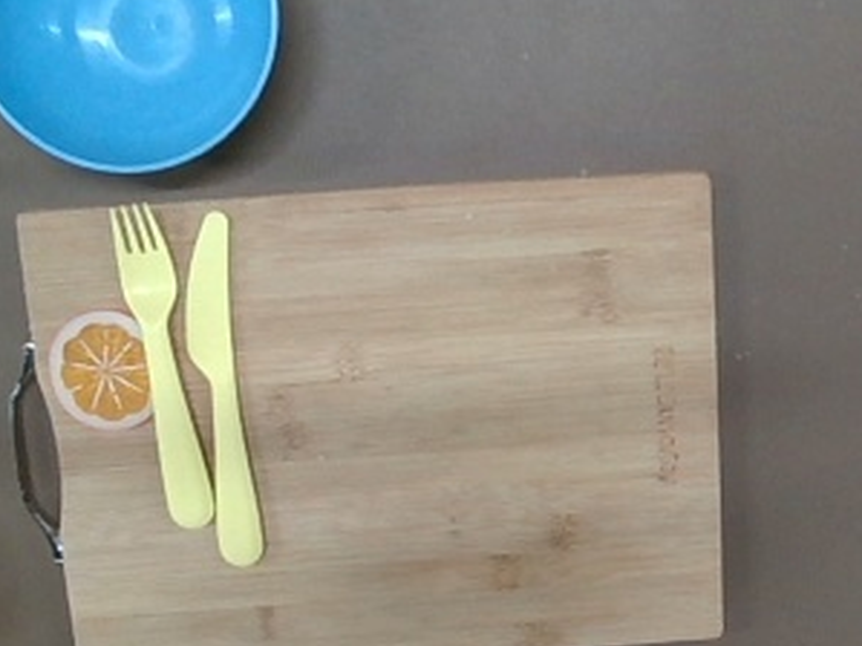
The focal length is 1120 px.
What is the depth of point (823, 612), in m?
0.587
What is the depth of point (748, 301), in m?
0.558
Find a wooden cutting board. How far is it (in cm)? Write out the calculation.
Position in the image: (477, 367)
Opposite edges: (60, 446), (716, 405)
Span in pixels = √((716 - 60)² + (446 - 405)²) = 657 px
True span ≈ 32.0 cm
Depth = focal length · true span / span in pixels = 1120 · 32.0 / 657 = 54.6 cm
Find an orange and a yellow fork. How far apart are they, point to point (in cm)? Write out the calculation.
Orange: pixel (99, 361), depth ≈ 53.2 cm
Yellow fork: pixel (151, 281), depth ≈ 52.5 cm
Difference in the image plane ≈ 4.7 cm
Depth difference = 53.2 - 52.5 = 0.7 cm
Distance = √(difference in the image plane² + depth difference²) = √(4.7² + 0.7²) = 4.8 cm
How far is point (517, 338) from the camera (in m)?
0.540
